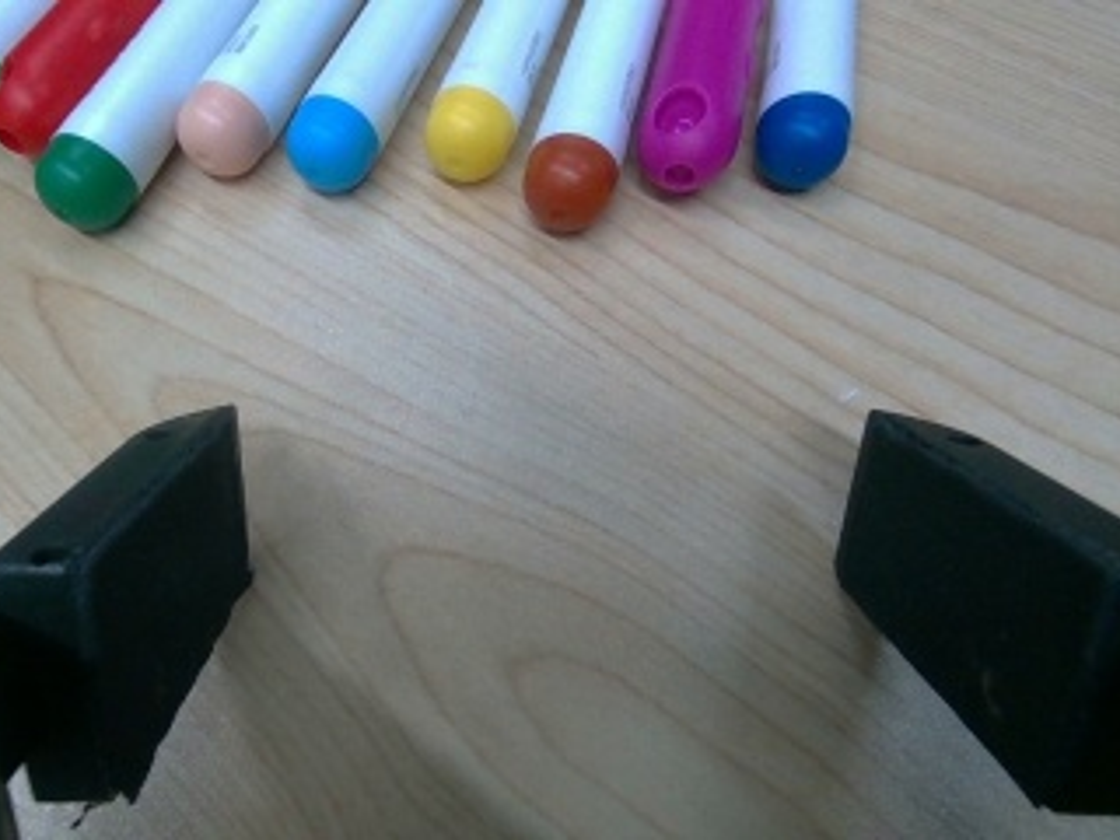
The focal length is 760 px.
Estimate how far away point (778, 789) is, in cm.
9.0
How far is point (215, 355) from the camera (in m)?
0.118
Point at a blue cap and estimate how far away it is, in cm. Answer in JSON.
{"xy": [330, 145], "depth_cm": 12.3}
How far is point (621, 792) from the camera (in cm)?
9.0
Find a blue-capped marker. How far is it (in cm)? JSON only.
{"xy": [810, 110], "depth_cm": 12.3}
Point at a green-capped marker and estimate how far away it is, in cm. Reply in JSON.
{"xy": [85, 183], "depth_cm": 12.0}
